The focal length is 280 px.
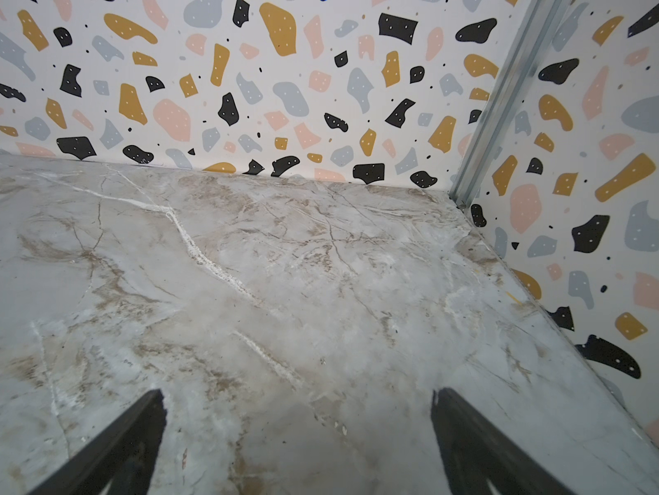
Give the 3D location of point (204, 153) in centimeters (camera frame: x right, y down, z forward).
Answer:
(-21.3, -15.0, 45.1)

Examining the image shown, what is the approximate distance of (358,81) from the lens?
0.416 metres

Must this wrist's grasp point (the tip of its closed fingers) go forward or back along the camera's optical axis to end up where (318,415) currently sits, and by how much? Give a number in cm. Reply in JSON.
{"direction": "forward", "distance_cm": 9.4}

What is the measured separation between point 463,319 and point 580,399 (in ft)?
0.292

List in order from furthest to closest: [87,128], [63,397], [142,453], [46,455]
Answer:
[87,128] → [63,397] → [46,455] → [142,453]

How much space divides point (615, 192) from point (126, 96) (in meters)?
0.625

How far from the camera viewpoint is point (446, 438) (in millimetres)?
92

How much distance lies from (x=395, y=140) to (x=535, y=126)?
0.182 m

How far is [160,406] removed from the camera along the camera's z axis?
8.6 centimetres

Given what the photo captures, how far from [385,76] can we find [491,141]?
0.192 m

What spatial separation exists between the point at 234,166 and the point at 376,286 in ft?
1.067

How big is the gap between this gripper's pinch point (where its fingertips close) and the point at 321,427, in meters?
0.108

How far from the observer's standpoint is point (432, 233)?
15.07 inches

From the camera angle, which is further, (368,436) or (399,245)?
(399,245)

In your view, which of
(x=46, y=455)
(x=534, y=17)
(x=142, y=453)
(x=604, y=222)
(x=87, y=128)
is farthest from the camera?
(x=87, y=128)

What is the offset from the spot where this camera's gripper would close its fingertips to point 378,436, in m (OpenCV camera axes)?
(0.042, 0.065, 0.092)

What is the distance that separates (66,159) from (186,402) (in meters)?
0.440

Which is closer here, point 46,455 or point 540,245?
point 46,455

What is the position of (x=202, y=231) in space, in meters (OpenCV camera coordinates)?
(-0.151, -0.018, 0.313)

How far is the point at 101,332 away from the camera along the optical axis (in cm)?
20.1

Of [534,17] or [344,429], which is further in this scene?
[534,17]

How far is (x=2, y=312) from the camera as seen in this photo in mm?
197

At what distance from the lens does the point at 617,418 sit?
9.03 inches

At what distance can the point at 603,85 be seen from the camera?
33.1 cm

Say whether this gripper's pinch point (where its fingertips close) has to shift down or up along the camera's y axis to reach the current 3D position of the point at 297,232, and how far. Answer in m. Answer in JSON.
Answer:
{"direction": "up", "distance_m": 0.066}

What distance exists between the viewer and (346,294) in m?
0.276

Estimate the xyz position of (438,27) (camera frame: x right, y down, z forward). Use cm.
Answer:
(14.5, -27.8, 39.0)
